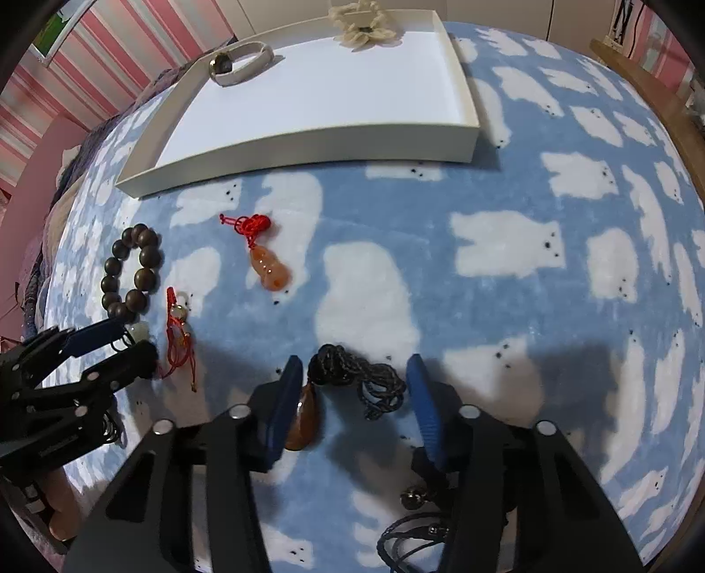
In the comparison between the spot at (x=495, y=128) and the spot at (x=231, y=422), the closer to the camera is the spot at (x=231, y=422).
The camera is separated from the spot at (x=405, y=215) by 6.0 inches.
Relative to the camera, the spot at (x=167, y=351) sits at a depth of 6.2 inches.
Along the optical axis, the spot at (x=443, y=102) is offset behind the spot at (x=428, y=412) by 3.5 inches.
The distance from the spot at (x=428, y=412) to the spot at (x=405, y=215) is 4.4 inches.
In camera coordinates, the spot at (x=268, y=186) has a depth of 7.0 inches.
